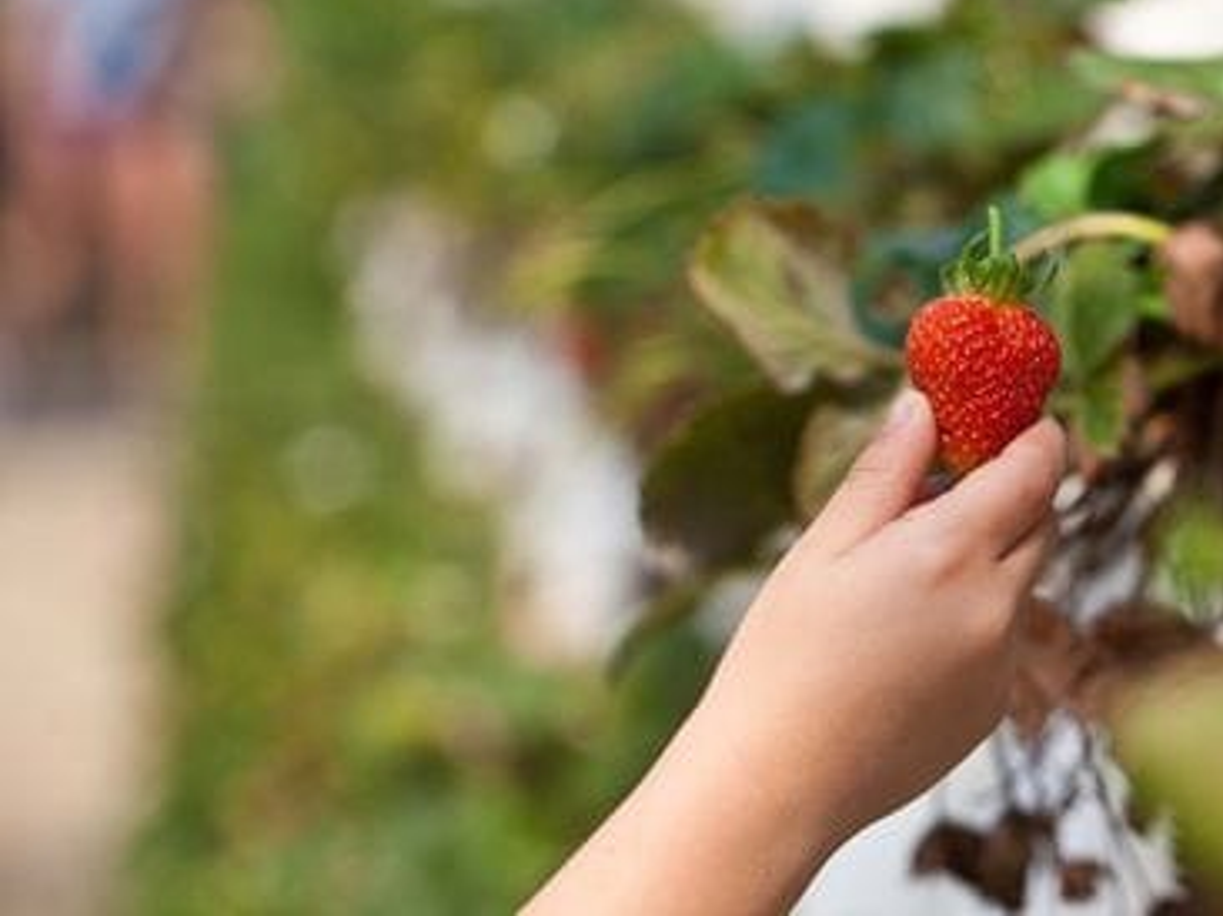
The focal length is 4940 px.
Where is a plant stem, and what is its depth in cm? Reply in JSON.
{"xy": [1094, 232], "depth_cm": 107.1}
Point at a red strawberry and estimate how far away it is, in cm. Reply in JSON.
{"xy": [984, 352], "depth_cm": 89.1}
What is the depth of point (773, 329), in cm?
107.8
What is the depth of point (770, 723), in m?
0.855
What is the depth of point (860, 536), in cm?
86.1
